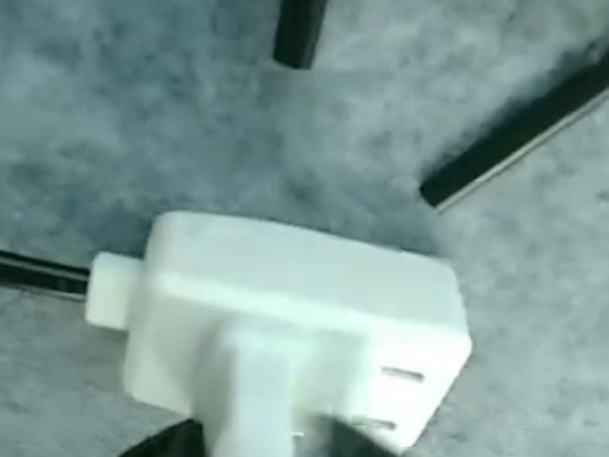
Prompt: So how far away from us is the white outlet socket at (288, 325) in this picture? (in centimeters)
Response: 11.5

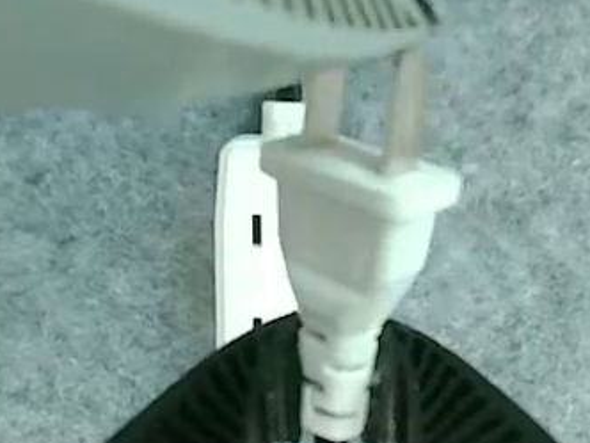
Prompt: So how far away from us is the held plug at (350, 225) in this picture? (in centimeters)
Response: 10.0

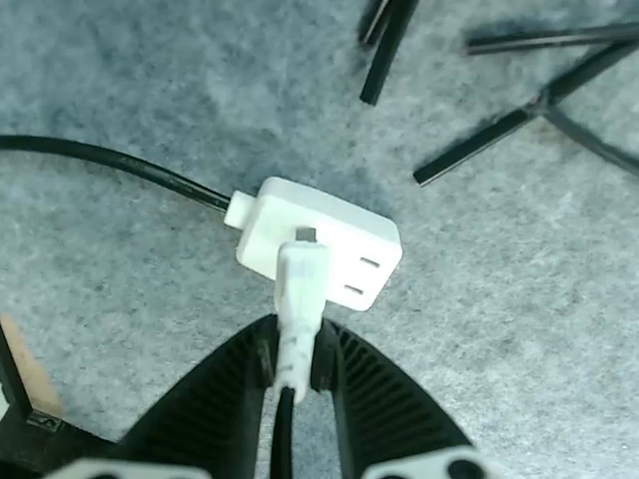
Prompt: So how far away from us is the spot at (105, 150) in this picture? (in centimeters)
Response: 13.9

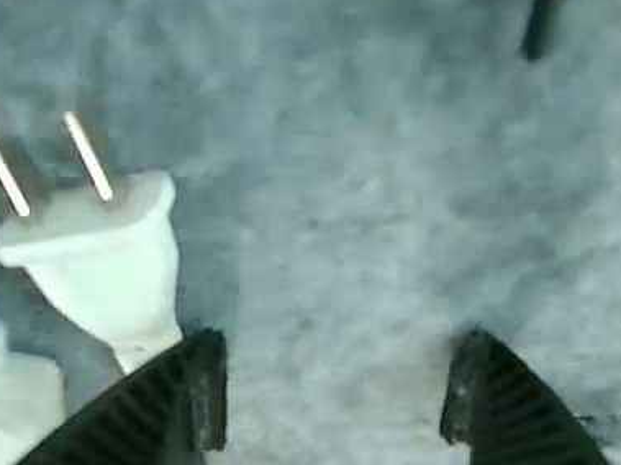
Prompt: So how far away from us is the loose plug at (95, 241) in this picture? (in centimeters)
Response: 10.4

